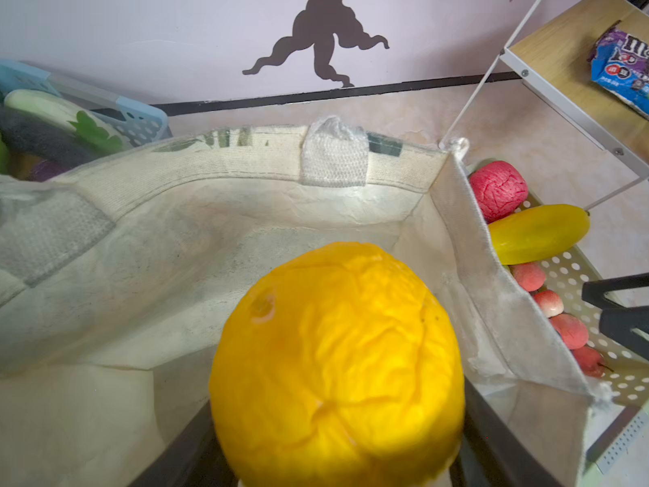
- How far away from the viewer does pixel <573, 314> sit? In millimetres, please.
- 339 mm
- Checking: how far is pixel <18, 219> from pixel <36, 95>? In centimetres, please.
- 32.0 cm
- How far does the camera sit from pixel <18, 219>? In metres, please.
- 0.115 m
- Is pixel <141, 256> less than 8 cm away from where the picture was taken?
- no
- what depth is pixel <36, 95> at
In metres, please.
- 0.317 m
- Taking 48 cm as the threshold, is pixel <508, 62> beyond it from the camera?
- no
